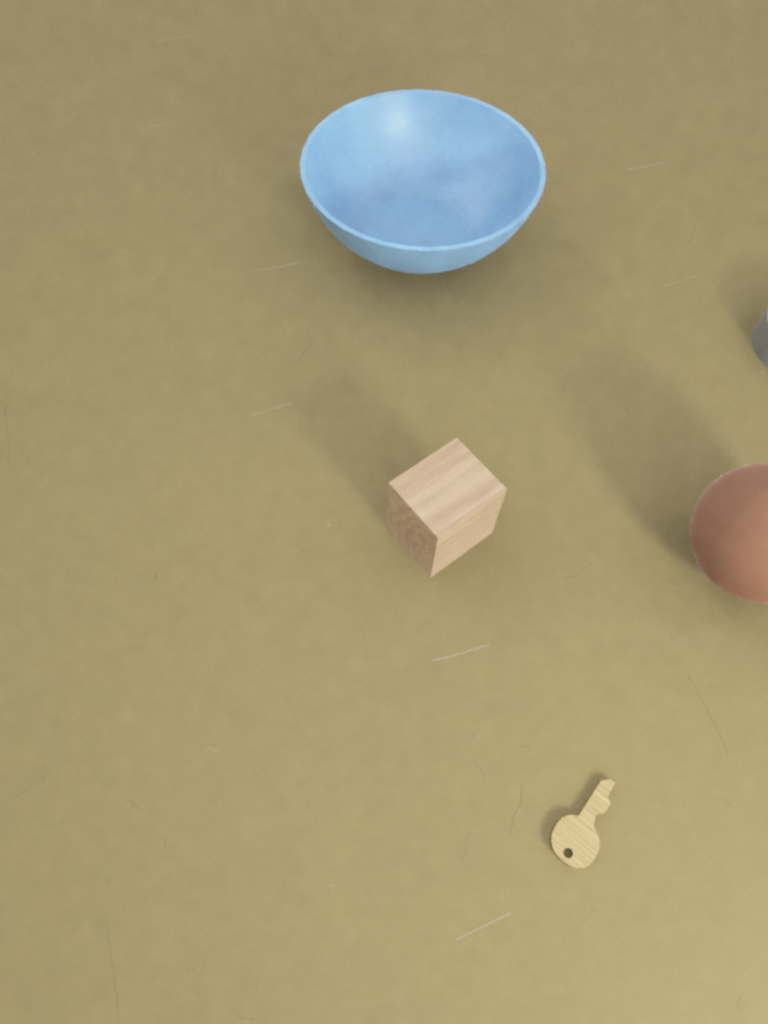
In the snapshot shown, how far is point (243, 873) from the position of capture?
292mm

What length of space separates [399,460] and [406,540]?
0.055 metres

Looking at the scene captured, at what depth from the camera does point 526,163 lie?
44.3 cm

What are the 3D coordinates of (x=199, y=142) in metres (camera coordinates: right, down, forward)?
(-0.134, -0.268, 0.511)

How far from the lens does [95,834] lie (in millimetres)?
298

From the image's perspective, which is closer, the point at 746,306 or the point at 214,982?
the point at 214,982

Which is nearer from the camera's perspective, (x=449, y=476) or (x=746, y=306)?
(x=449, y=476)

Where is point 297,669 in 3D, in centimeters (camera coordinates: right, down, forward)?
(-4.1, 7.4, 33.2)

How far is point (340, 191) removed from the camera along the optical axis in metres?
0.462

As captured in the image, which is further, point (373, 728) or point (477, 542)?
point (477, 542)

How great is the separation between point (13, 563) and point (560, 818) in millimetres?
288

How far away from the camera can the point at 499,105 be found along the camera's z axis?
53.7cm

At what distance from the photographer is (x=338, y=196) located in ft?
1.508

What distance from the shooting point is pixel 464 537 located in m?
0.340

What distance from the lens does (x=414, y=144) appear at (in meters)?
0.478

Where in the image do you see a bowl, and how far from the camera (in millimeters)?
[422,178], 484 millimeters

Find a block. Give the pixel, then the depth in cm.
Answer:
(443, 506), 32.1 cm

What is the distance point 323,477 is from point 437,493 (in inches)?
3.19

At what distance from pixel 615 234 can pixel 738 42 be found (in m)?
0.267
